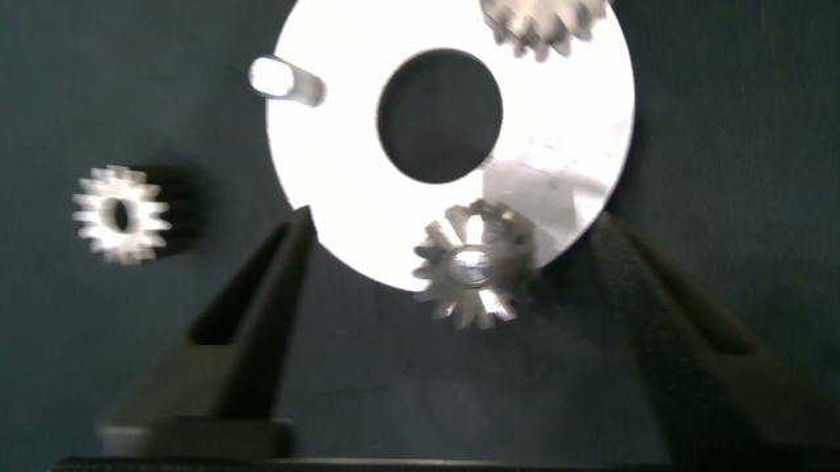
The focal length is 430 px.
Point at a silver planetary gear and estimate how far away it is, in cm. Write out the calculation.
Location: (133, 201)
Edges: (74, 215), (184, 215)
Span in the image = 184 - 74 = 110 px
Real span ≈ 4.5 cm
Distance from the camera = focal length * real span / span in the image = 430 * 4.5 / 110 = 17.6 cm
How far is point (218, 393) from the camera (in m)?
0.069
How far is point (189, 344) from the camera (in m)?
0.077
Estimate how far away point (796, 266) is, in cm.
14.8
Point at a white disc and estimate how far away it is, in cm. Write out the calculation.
Location: (549, 171)
Edges: (271, 145), (628, 145)
Span in the image = 628 - 271 = 357 px
Real span ≈ 13.6 cm
Distance from the camera = focal length * real span / span in the image = 430 * 13.6 / 357 = 16.4 cm
